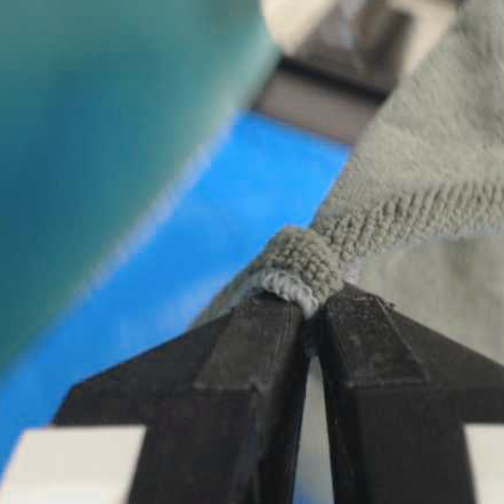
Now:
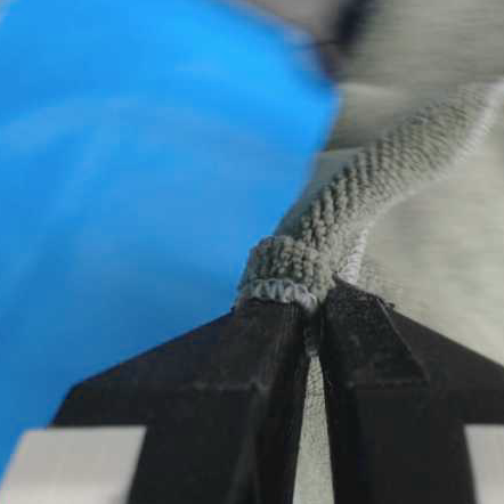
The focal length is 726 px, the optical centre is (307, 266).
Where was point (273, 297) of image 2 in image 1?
moved
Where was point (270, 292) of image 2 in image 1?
moved
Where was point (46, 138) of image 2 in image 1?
[203, 306]
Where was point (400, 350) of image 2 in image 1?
on the gripper
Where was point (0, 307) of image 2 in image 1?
hidden
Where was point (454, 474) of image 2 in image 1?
on the gripper
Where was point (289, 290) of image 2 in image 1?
moved
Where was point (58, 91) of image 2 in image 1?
[211, 263]
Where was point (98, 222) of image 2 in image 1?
hidden
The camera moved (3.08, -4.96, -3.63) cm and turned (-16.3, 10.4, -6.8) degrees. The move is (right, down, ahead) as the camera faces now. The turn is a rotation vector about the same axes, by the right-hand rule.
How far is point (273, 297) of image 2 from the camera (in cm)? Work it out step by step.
In image 1: it moved, so can't triangulate
Depth: about 13.0 cm
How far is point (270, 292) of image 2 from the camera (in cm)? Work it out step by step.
In image 1: it moved, so can't triangulate
Depth: about 13.1 cm
